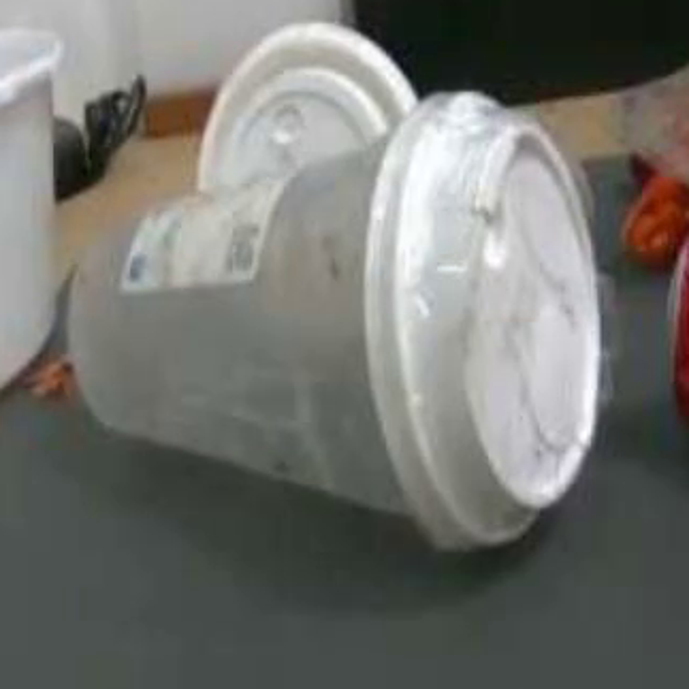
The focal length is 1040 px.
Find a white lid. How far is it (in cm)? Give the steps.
Location: (314, 92)
Endpoints: (208, 124), (395, 66)
Size in the image = sqrt((395 - 208)**2 + (124 - 66)**2) = 196 px
Actual size ~ 6.9 cm
Depth = focal length * actual size / size in the image = 1040 * 6.9 / 196 = 36.6 cm
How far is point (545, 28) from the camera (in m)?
0.666
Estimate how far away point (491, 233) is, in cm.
23.8
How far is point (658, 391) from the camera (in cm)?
32.5
